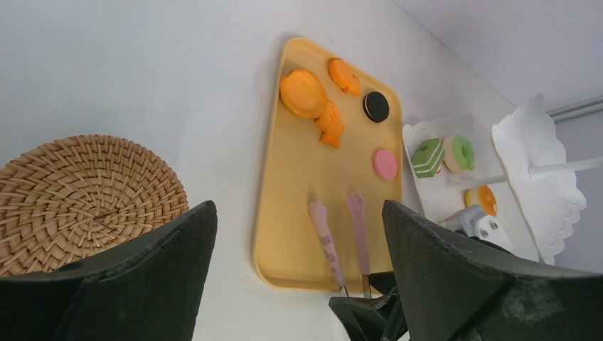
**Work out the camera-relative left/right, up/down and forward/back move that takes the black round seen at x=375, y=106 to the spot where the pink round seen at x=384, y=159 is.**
right 0.011 m, down 0.080 m, back 0.006 m

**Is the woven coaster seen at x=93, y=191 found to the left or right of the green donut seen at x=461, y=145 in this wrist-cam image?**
left

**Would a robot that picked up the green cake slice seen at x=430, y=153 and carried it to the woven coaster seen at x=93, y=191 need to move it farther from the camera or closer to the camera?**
closer

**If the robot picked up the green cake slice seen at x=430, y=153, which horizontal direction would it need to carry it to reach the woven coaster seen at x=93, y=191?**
left

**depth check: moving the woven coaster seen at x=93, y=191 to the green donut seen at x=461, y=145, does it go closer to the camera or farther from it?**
farther

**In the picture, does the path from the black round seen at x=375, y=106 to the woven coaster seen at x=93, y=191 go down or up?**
down

